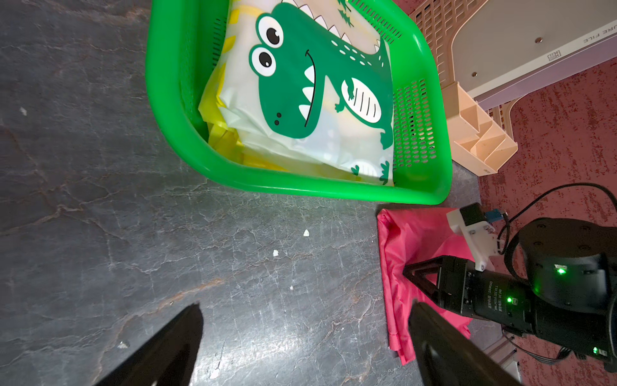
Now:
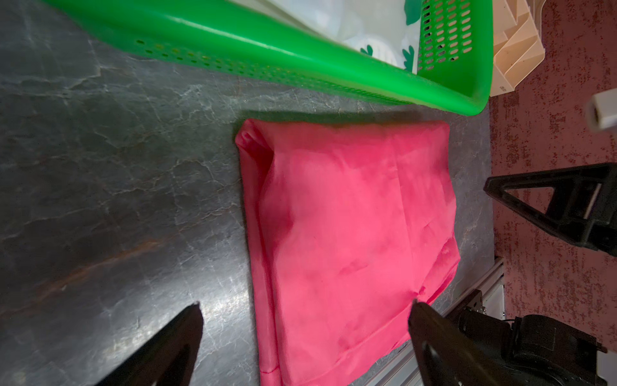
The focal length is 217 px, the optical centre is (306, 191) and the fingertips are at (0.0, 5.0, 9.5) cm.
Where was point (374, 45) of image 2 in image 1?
[360, 165]
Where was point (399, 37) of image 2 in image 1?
[378, 156]
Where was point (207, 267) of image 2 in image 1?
[246, 301]
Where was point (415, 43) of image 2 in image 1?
[390, 158]
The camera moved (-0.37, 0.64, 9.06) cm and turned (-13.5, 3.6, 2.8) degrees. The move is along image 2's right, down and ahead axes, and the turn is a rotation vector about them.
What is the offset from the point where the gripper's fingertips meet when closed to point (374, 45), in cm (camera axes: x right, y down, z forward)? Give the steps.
In image 1: (360, 165)
Lens distortion: small, but non-square pixels can throw off triangulation
Estimated depth ≈ 15.6 cm
Right of the camera ≈ 4.9 cm
Down from the camera ≈ -9.8 cm
Offset = (right, down, depth) − fingertips = (4.9, -9.8, 15.6) − (0.0, 5.0, 9.5) = (4.9, -14.8, 6.1) cm
Between the fingers? no
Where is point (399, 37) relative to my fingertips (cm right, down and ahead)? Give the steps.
In image 1: (378, 156)
Lens distortion: small, but non-square pixels can throw off triangulation
Estimated depth ≈ 17.1 cm
Right of the camera ≈ 7.4 cm
Down from the camera ≈ -11.4 cm
Offset = (right, down, depth) − fingertips = (7.4, -11.4, 17.1) − (0.0, 5.0, 9.5) = (7.4, -16.4, 7.6) cm
Between the fingers? no
